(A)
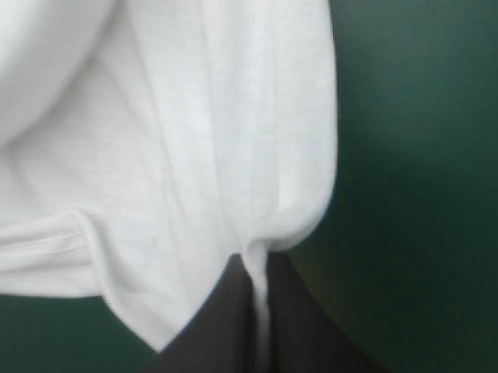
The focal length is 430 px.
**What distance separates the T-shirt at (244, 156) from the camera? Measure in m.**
Roughly 0.154 m.

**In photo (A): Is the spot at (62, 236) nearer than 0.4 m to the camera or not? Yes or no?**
Yes.

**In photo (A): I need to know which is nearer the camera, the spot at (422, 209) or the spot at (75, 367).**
The spot at (422, 209).

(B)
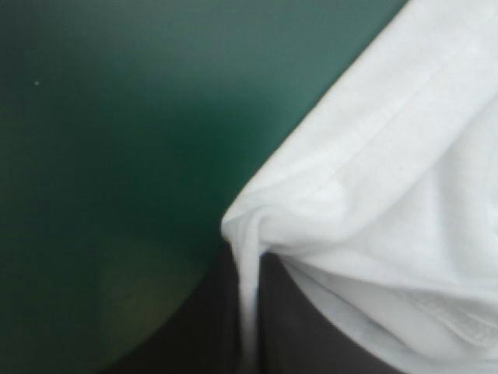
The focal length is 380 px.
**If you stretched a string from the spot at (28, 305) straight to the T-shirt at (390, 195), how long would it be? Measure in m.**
Roughly 0.104 m.

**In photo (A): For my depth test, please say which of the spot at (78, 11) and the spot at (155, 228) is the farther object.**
The spot at (155, 228).

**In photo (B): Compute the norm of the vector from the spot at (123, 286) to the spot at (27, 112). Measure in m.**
Roughly 0.053 m.

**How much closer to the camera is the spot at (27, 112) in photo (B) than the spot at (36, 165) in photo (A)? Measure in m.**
0.081 m.

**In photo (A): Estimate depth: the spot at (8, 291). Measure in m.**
Roughly 0.205 m.

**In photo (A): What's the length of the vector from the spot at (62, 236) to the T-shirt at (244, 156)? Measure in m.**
Roughly 0.089 m.

